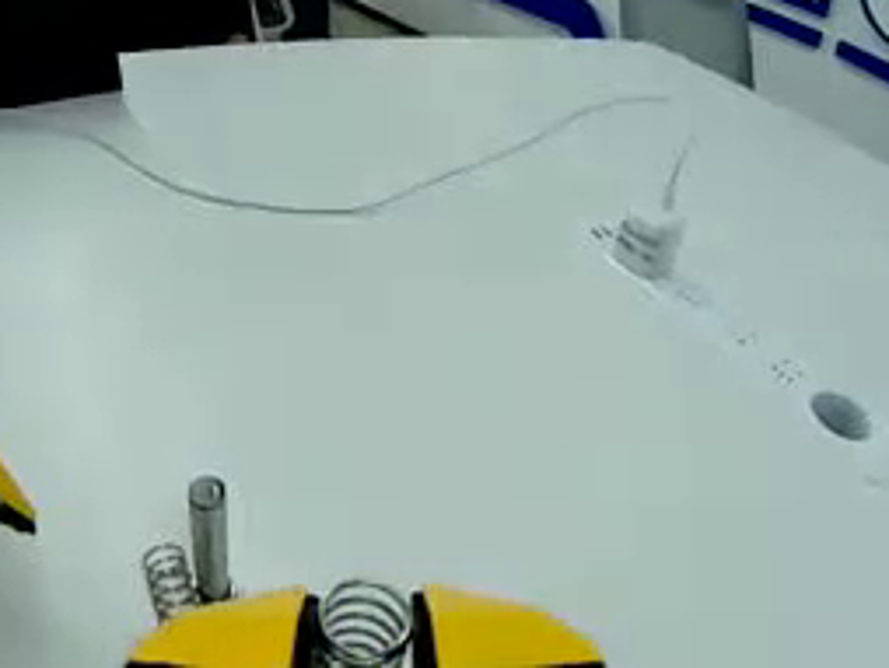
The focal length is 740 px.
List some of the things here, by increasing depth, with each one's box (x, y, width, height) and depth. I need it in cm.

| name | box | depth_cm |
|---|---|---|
| metal cylinder | [189, 476, 42, 126] | 20.2 |
| white charger plug | [612, 210, 74, 70] | 43.8 |

